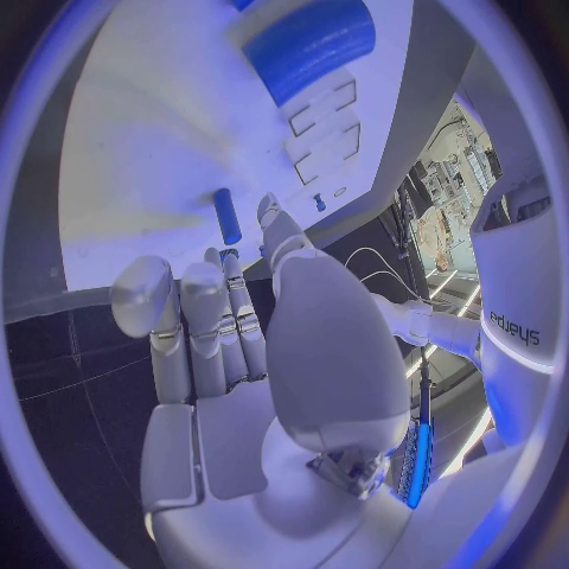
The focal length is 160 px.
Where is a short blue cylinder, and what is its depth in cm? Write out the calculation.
Location: (224, 204)
Opposite edges: (220, 190), (234, 243)
Size in pixels = √((234 - 220)² + (243 - 190)²) = 55 px
Physical size ≈ 4.4 cm
Distance from the camera = focal length · physical size / size in pixels = 160 · 4.4 / 55 = 12.8 cm
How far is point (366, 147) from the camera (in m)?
0.161
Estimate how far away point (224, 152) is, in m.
0.103
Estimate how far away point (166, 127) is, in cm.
6.4
